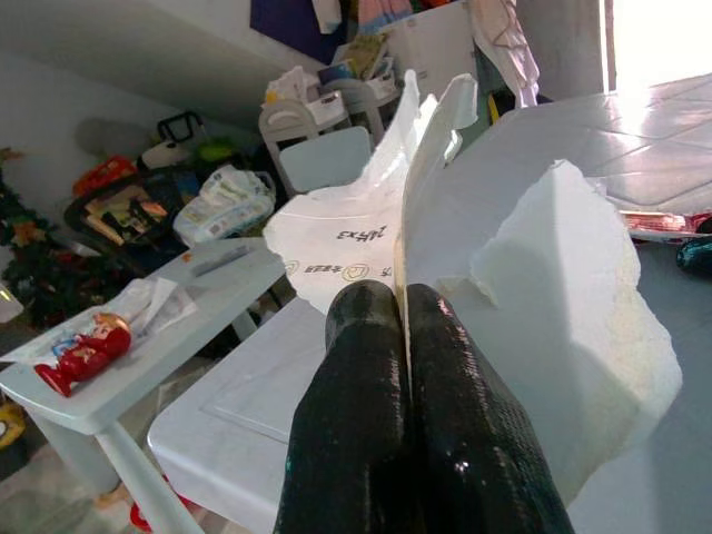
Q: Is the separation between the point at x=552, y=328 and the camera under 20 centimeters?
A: yes
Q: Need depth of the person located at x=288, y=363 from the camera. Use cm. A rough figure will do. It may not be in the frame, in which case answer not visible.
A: not visible
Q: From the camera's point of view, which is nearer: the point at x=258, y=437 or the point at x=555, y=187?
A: point at x=555, y=187
